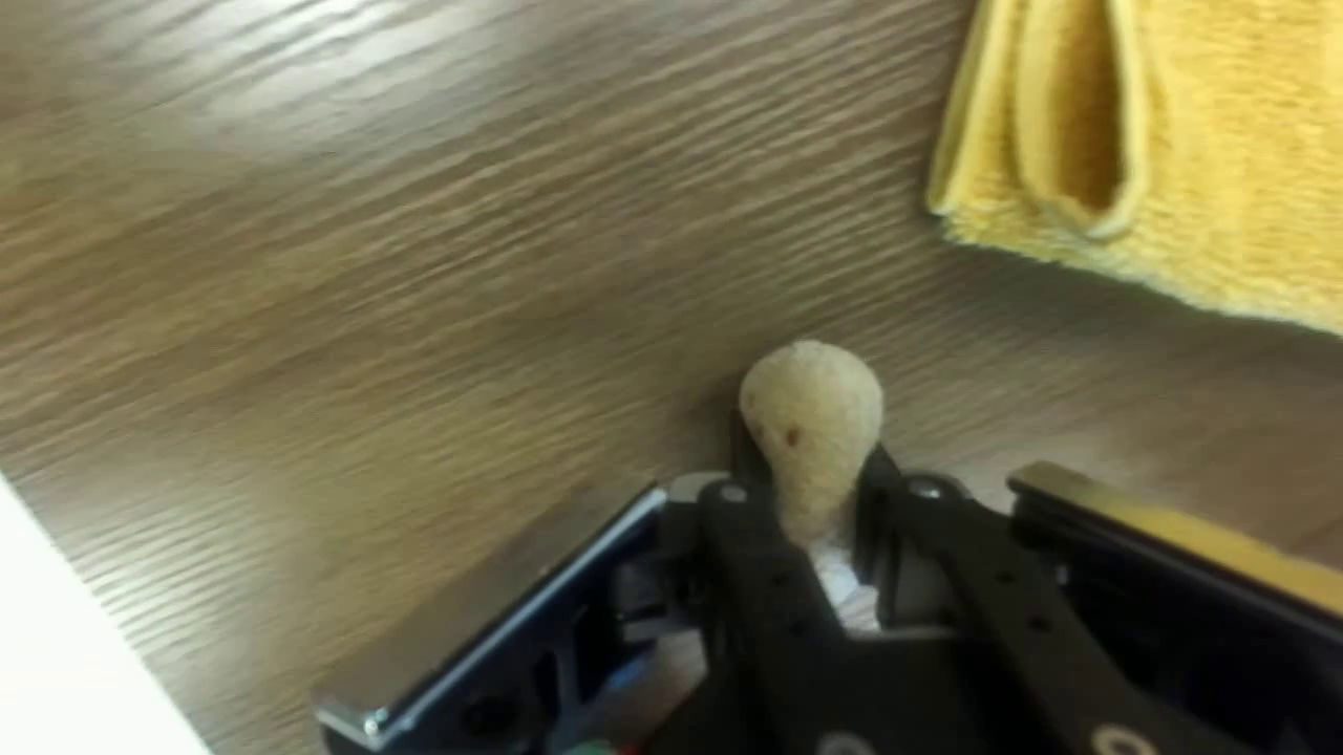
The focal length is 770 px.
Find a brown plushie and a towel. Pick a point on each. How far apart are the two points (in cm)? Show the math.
Brown plushie: pixel (812, 404), depth ≈ 14.5 cm
Towel: pixel (1208, 136), depth ≈ 15.3 cm
Gap across the image ≈ 9.6 cm
Depth gap = 15.3 - 14.5 = 0.8 cm
Distance = sqrt(gap across the image^2 + depth gap^2) = sqrt(9.6^2 + 0.8^2) = 9.6 cm
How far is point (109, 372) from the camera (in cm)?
16.1
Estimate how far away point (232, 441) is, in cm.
16.7
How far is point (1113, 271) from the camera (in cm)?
15.8
